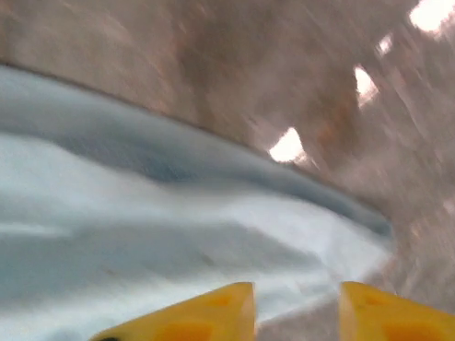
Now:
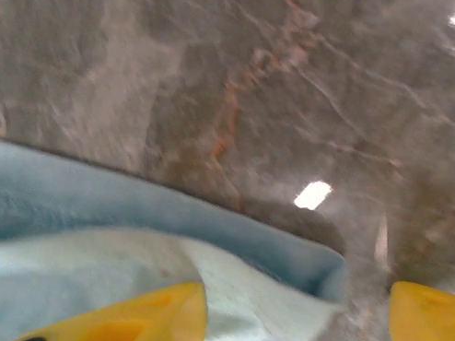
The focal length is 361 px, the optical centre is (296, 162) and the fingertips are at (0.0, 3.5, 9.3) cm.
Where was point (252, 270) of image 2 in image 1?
[337, 220]
